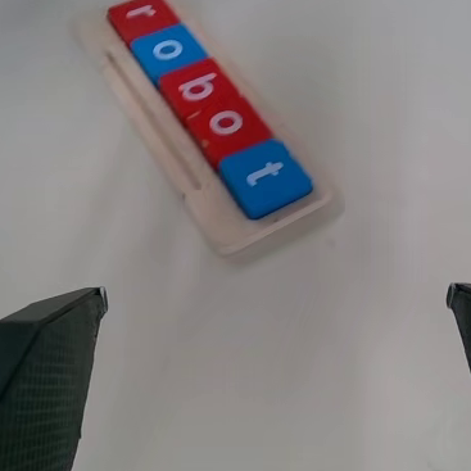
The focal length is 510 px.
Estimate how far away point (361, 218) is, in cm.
22.6
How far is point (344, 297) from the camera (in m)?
0.21
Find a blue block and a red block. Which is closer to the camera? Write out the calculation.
Blue block: at (261, 175), depth ≈ 23.5 cm
Red block: at (148, 14), depth ≈ 29.2 cm
Compare the depths: 23.5 < 29.2
Closer to the camera: blue block
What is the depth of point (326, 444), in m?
0.18
